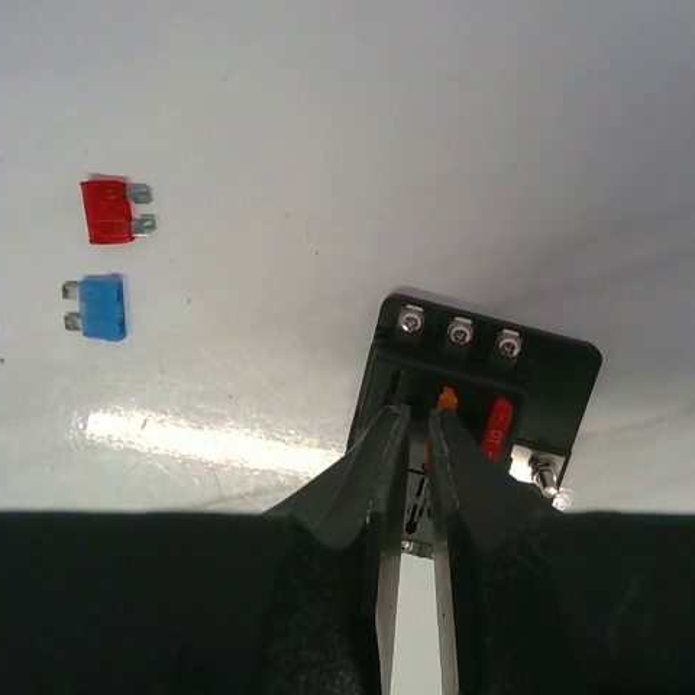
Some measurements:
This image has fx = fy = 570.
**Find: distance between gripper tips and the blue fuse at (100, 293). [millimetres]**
107

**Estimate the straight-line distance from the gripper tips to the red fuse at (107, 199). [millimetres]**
113

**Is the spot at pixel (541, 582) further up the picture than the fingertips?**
no

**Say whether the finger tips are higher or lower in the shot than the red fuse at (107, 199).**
lower

